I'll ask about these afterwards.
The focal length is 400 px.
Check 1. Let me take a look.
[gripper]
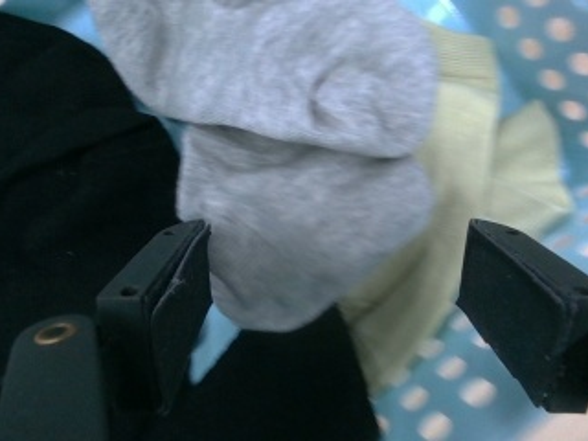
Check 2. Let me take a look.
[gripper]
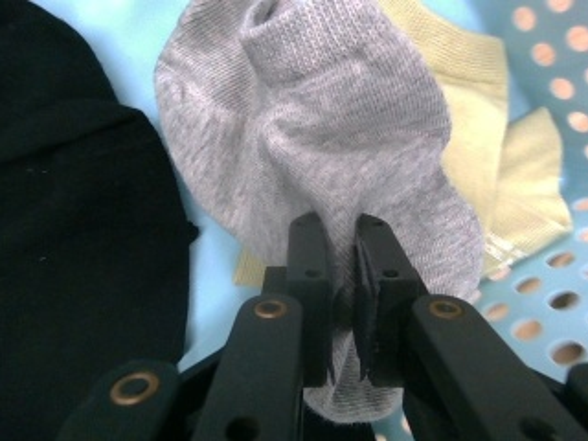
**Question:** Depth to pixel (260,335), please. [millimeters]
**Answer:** 64 mm

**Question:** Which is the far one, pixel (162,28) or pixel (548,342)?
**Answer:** pixel (162,28)

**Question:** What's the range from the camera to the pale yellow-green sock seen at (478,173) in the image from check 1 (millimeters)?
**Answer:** 149 mm

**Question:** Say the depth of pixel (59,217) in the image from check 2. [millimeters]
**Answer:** 135 mm

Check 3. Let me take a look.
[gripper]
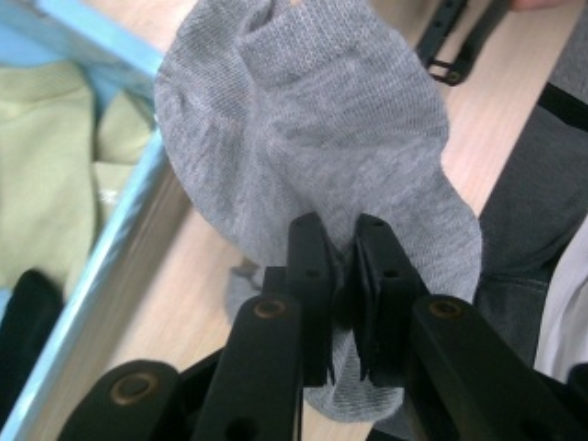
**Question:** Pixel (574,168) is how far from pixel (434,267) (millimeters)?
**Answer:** 353 mm

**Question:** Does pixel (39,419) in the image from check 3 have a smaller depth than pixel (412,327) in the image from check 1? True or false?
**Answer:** false

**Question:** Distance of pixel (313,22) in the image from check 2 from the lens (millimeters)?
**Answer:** 93 mm

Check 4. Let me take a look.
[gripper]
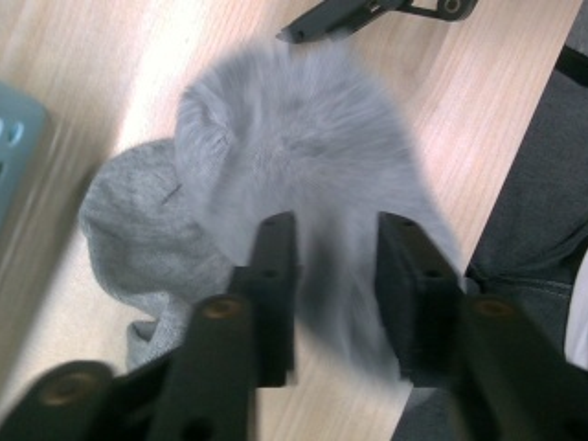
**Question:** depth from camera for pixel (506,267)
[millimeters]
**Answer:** 337 mm

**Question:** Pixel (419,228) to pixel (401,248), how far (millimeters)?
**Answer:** 12 mm

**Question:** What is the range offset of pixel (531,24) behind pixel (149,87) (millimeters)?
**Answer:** 29 mm

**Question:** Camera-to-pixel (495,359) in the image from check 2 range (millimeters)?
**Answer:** 58 mm

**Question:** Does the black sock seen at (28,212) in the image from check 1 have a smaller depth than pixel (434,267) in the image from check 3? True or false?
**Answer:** false

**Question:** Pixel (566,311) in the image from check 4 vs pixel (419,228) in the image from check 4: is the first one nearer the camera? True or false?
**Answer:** false

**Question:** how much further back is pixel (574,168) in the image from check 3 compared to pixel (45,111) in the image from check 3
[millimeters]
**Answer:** 159 mm

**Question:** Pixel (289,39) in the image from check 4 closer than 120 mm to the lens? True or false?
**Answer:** false

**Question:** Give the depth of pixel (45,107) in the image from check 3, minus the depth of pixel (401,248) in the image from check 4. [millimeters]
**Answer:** 132 mm

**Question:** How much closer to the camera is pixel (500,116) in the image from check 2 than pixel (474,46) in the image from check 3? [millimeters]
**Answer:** 51 mm

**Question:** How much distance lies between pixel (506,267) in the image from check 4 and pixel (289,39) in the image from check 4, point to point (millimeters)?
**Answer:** 278 mm

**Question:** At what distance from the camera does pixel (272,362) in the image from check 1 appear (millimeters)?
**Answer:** 154 mm

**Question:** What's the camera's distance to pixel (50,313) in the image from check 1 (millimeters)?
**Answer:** 153 mm

